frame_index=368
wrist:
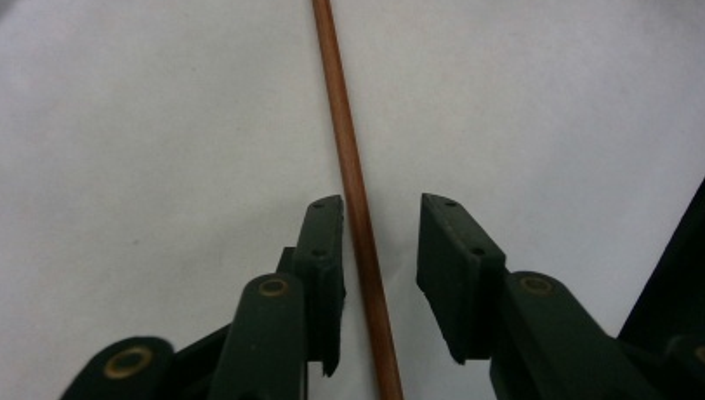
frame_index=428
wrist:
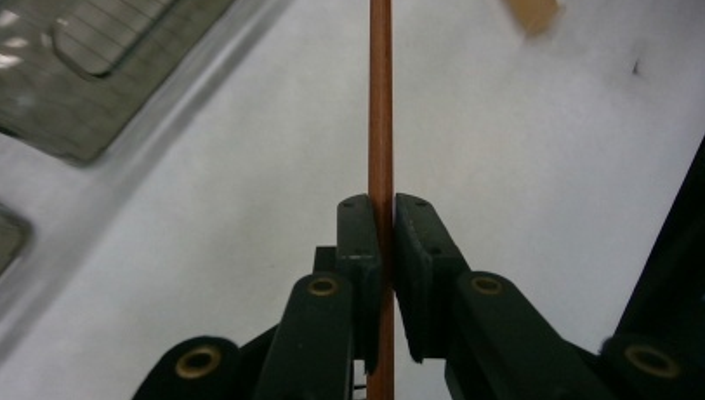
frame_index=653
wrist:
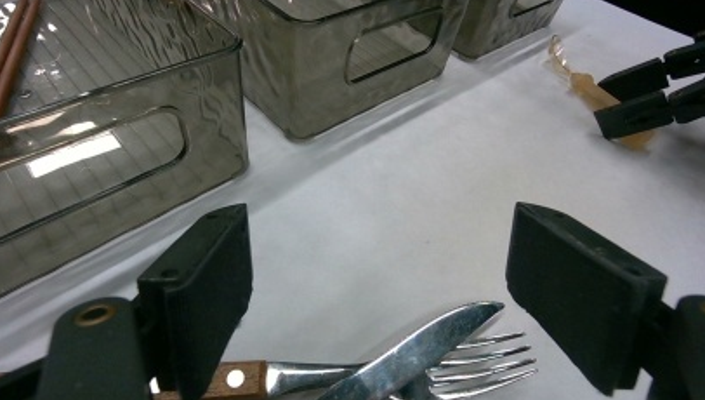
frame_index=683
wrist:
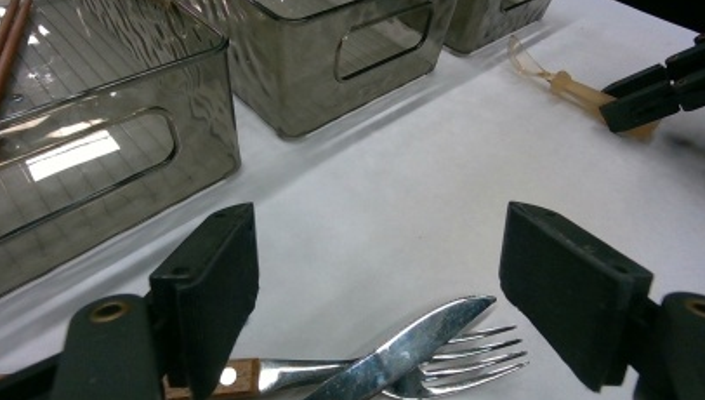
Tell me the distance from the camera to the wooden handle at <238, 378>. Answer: 5.4 in
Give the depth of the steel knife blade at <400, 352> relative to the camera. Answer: 6.2 in
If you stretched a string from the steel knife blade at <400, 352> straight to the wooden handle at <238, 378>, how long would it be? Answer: 2.5 in
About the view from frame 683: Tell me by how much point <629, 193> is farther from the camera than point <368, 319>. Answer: 2.9 in
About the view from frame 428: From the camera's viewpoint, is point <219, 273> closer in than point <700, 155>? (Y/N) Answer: Y
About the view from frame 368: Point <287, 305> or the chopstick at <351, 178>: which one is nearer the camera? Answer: point <287, 305>
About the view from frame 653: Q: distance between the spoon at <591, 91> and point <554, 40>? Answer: 4.0 in
